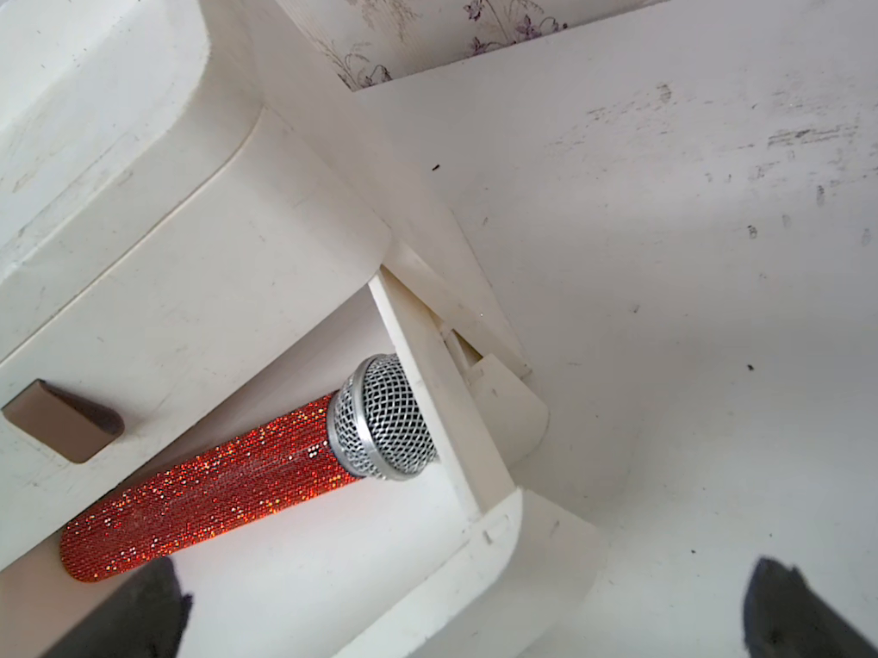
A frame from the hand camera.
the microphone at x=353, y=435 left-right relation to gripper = Left
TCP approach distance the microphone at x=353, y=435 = 121 mm
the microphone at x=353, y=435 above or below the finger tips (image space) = Above
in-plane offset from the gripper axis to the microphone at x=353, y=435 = Left 43 mm and down 79 mm
